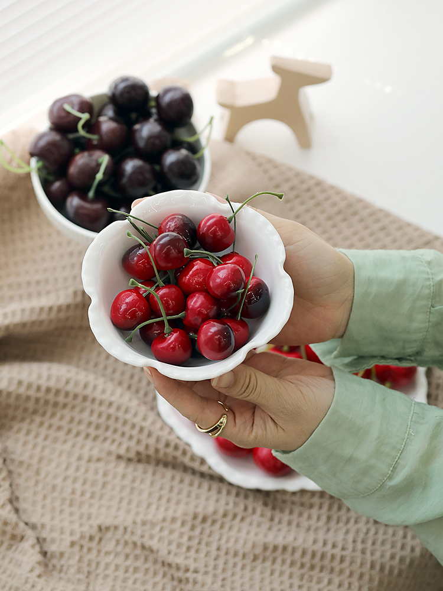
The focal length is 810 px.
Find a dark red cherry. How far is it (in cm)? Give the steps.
Pixel: (87, 168)
Edges: (66, 177), (111, 158)
Apparent size = sqrt((111 - 66)^2 + (177 - 158)^2) = 49 px
Real size ≈ 3.2 cm
Distance = focal length * real size / apparent size = 810 * 3.2 / 49 = 52.9 cm
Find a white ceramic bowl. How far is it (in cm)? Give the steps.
Pixel: (117, 281)
Edges: (85, 289), (283, 270)
Apparent size = sqrt((283 - 85)^2 + (289 - 270)^2) = 199 px
Real size ≈ 10.7 cm
Distance = focal length * real size / apparent size = 810 * 10.7 / 199 = 43.6 cm
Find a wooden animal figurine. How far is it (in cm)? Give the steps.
Pixel: (273, 97)
Edges: (221, 106), (330, 76)
Apparent size = sqrt((330 - 221)^2 + (106 - 76)^2) = 113 px
Real size ≈ 9.1 cm
Distance = focal length * real size / apparent size = 810 * 9.1 / 113 = 65.2 cm
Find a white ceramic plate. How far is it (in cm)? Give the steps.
Pixel: (246, 464)
Edges: (196, 455), (426, 403)
Apparent size = sqrt((426 - 196)^2 + (455 - 403)^2) = 236 px
Real size ≈ 16.0 cm
Distance = focal length * real size / apparent size = 810 * 16.0 / 236 = 54.9 cm
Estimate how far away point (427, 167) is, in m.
0.694
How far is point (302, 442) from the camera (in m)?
0.478
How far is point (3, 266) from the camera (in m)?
0.612
